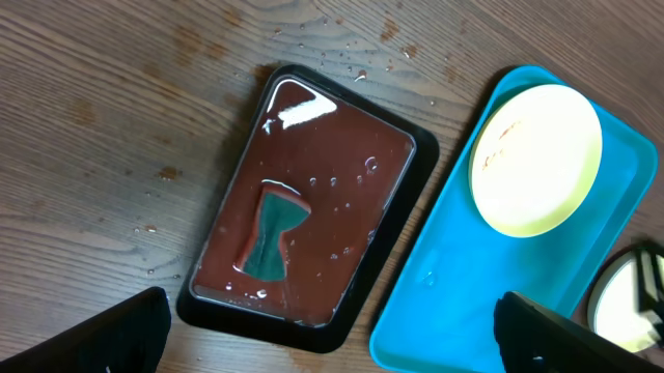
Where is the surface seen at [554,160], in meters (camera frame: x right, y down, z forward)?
(0.286, -0.035, 0.433)

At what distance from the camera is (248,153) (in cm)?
33.5

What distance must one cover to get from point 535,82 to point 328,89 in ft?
0.833

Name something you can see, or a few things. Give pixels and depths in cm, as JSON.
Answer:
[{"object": "teal sponge", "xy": [272, 238], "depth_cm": 36.5}, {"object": "turquoise tray", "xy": [519, 280], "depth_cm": 47.5}, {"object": "black tray", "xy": [415, 187], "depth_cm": 37.6}]

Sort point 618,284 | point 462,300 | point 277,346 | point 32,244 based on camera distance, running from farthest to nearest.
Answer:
point 618,284
point 462,300
point 277,346
point 32,244

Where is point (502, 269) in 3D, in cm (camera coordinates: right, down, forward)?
(23.3, 11.4, 46.3)

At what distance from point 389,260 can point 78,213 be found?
330 mm

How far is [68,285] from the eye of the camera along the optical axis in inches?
12.89

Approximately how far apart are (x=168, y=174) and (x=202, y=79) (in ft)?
0.318

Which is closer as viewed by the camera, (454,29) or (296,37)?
(296,37)

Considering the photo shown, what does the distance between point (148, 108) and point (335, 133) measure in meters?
0.177

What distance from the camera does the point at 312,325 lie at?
1.334 ft

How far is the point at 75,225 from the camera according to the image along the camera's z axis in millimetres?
315

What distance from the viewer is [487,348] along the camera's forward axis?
19.50 inches

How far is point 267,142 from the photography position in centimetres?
33.7

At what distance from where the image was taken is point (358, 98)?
347 mm

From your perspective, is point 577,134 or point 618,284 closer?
point 577,134

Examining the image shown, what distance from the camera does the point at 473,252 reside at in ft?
1.449
